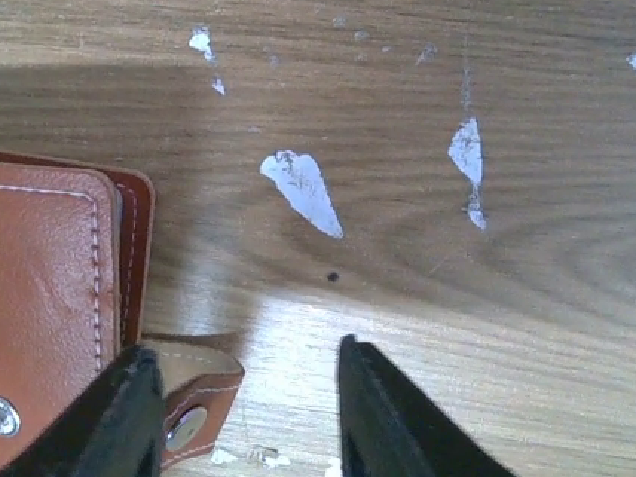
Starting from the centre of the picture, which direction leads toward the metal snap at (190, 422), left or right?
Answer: left
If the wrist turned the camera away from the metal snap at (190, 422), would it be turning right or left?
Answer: right
